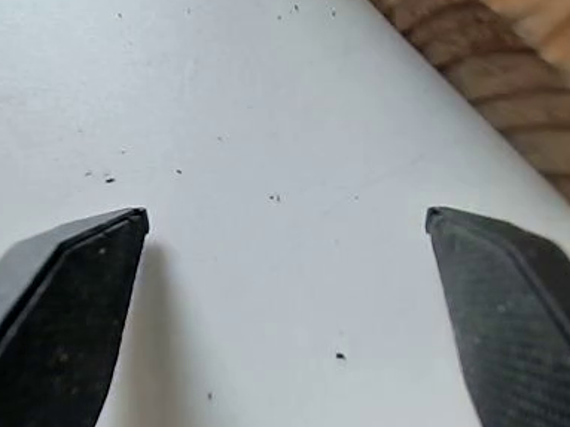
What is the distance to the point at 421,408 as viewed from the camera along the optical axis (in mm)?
97

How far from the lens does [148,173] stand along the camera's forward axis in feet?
0.37

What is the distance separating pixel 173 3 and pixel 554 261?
0.11 m

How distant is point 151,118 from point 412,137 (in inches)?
2.68

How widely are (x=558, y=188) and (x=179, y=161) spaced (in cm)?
9.7

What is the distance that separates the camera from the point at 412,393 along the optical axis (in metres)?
0.10

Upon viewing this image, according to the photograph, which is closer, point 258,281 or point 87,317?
point 87,317

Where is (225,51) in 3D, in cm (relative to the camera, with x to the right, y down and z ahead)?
(-1.6, -4.5, 12.3)

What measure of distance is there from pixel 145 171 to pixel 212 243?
0.03 m

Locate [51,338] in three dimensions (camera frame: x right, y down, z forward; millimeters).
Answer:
(-34, 18, 69)

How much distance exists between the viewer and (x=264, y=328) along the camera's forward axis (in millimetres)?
101

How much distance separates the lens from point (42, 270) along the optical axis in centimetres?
6.9

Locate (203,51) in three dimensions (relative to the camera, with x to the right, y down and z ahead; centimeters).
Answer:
(-2.2, -4.4, 12.3)

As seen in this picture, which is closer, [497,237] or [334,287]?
[497,237]

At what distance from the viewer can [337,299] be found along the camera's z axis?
104 mm

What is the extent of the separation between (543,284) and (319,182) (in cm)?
6.0

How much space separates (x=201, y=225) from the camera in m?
0.11

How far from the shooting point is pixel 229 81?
0.395 ft

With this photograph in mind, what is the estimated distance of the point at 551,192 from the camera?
114mm
